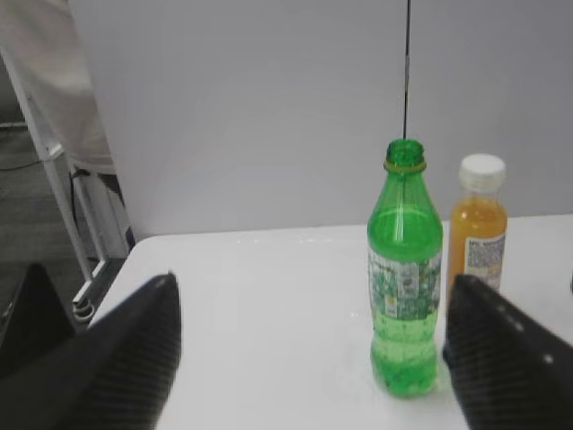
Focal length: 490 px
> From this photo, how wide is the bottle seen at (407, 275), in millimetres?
About 57 mm
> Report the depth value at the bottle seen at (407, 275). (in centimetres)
About 38.4 cm
